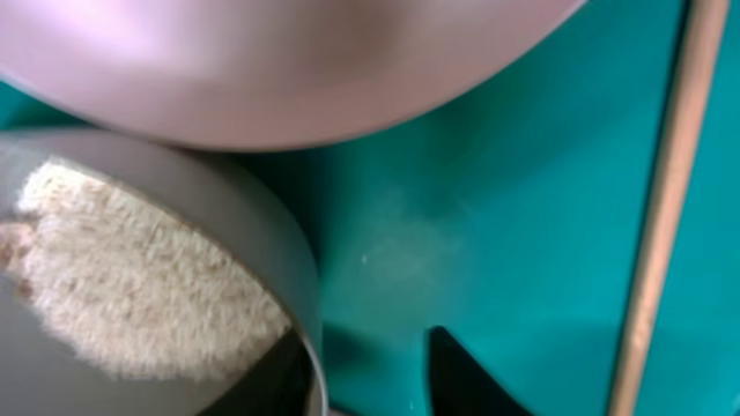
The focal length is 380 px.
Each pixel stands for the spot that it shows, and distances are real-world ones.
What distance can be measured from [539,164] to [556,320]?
0.200ft

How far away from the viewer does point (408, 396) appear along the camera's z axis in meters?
0.157

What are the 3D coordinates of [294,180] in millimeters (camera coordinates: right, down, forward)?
(-23, -9, 114)

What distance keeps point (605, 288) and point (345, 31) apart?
0.114m

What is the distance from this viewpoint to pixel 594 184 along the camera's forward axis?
108 millimetres

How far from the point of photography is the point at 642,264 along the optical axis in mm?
118

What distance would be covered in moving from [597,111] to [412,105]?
0.051 meters

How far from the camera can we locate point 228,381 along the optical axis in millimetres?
135

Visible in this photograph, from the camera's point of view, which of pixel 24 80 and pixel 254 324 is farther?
pixel 254 324

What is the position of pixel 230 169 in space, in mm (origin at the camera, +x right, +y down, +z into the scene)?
(-37, -11, 99)

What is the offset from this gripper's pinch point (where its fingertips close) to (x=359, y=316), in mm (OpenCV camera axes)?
(-3, 5, 42)

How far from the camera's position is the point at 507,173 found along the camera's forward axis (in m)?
0.108

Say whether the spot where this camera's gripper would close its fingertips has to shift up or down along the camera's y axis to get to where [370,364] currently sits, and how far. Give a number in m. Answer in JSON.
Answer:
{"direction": "down", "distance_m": 0.028}

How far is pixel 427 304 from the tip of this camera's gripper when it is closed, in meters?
0.043

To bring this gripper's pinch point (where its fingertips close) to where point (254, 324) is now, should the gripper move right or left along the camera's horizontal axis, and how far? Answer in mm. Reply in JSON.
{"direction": "left", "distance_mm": 37}

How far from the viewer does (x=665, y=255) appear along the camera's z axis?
11.5cm

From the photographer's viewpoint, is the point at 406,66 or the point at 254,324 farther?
the point at 254,324

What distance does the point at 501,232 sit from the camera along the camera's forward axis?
0.117m

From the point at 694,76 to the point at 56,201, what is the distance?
0.173 m

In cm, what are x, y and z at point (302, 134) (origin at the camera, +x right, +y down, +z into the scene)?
(-1.7, -1.8, 9.2)

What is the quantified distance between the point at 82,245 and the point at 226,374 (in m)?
0.064

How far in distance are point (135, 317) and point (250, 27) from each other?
97mm

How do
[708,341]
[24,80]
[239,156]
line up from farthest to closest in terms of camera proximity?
[708,341] → [239,156] → [24,80]

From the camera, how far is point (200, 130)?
9.3cm

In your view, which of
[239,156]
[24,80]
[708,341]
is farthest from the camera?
[708,341]

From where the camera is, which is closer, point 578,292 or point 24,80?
point 24,80

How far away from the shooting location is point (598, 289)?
0.409ft
